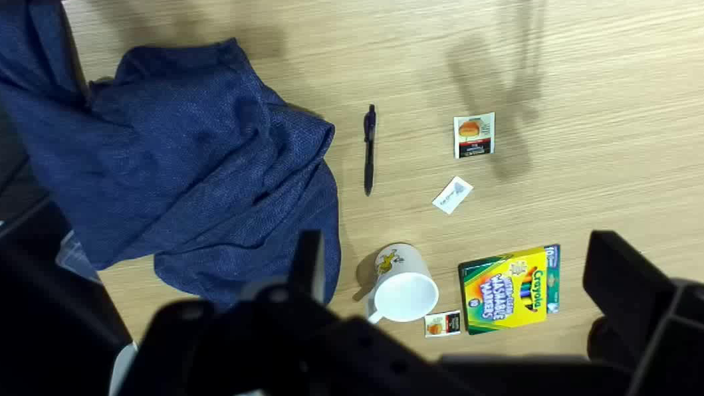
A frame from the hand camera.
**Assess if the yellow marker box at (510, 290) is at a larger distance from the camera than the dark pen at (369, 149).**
Yes.

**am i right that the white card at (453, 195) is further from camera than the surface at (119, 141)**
Yes.

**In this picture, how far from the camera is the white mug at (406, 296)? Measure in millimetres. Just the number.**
744

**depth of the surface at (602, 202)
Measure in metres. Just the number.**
0.788

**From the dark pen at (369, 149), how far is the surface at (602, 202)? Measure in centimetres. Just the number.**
40.5

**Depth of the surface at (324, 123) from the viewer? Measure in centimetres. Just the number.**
60.8

